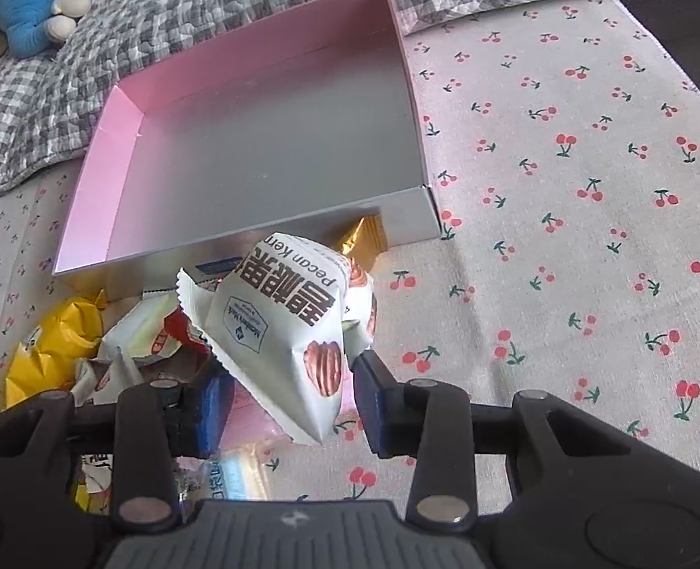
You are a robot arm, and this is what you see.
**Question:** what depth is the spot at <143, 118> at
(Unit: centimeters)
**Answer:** About 41.4 cm from the camera.

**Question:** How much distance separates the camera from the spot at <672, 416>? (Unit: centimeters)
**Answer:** Depth: 18.1 cm.

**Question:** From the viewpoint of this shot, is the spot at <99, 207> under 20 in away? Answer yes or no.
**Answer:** yes

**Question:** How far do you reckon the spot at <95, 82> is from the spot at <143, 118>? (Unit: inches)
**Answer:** About 3.3 in apart.

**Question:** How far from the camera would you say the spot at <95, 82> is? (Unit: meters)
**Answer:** It's about 0.430 m away.

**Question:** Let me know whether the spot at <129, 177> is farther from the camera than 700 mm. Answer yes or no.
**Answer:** no

